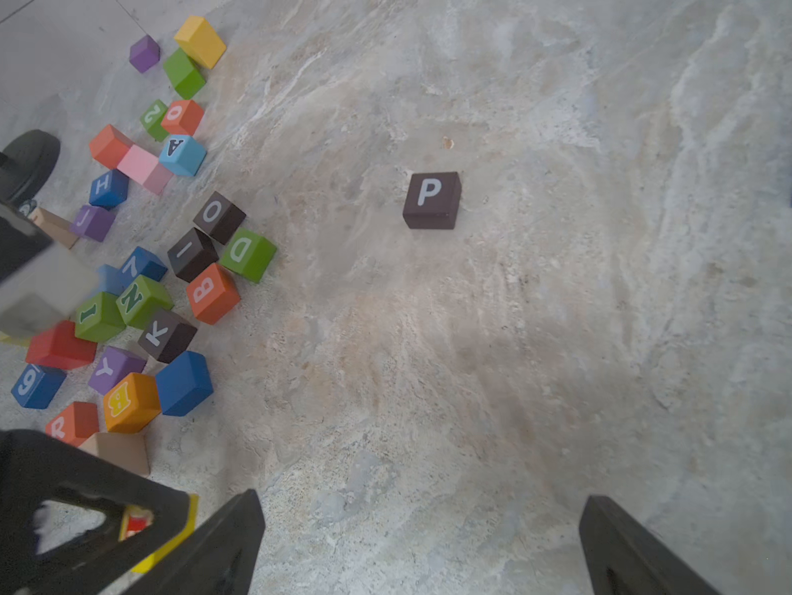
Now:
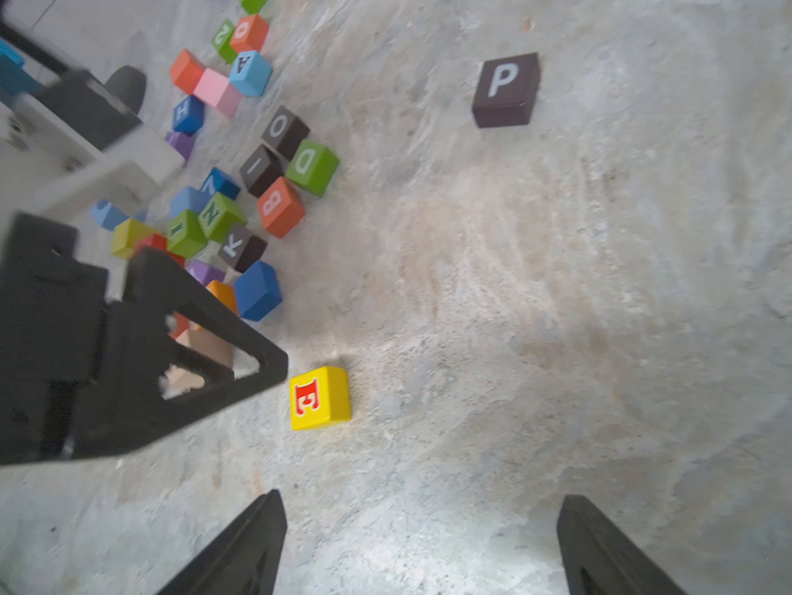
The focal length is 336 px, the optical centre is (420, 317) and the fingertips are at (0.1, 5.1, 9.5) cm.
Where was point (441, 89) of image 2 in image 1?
[375, 190]
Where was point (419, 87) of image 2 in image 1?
[355, 186]
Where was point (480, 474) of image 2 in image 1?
[427, 576]
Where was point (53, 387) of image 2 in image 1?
out of view
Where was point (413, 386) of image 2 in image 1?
[356, 484]
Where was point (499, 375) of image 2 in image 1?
[440, 469]
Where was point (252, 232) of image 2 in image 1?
[180, 317]
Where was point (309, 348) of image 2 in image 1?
[243, 445]
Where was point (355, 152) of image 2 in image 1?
[293, 241]
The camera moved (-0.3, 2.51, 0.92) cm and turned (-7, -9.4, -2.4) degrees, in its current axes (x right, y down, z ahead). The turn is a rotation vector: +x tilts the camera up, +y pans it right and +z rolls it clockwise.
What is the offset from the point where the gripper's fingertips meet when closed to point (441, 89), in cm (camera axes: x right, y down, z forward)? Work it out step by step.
Match in image 1: (375, 190)
Lens distortion: small, but non-square pixels can throw off triangulation
Depth ≈ 21.9 cm
Right of the camera ≈ 1.4 cm
Down from the camera ≈ -13.9 cm
From the fingertips = (right, down, depth) − fingertips = (1.4, -13.9, 21.9) − (0.1, 5.1, 9.5) = (1.3, -19.0, 12.4) cm
Is that point where the fingertips would close? no
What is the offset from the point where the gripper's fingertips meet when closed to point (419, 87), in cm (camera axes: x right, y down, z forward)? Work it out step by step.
Match in image 1: (355, 186)
Lens distortion: small, but non-square pixels can throw off triangulation
Depth ≈ 22.9 cm
Right of the camera ≈ 0.0 cm
Down from the camera ≈ -14.6 cm
From the fingertips = (right, down, depth) − fingertips = (0.0, -14.6, 22.9) − (0.1, 5.1, 9.5) = (-0.1, -19.7, 13.4) cm
Is that point where the fingertips would close? no
